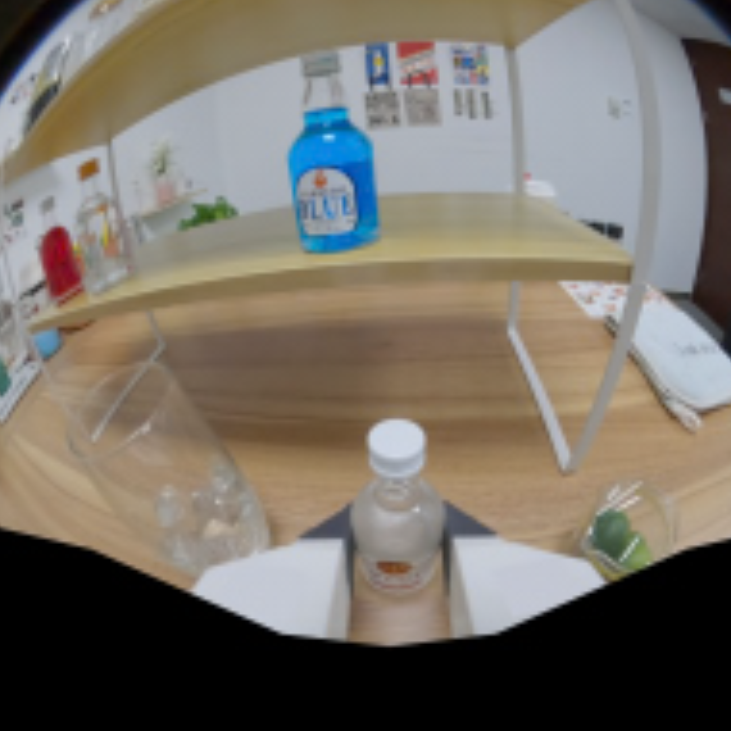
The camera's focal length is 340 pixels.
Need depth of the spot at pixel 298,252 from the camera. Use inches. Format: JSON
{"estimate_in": 6.1}

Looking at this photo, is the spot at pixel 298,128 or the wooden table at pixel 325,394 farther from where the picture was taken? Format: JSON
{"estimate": "spot at pixel 298,128"}

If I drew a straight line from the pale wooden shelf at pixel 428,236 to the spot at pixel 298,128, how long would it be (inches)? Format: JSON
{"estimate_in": 76.2}

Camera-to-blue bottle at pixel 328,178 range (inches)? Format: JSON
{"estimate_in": 4.9}

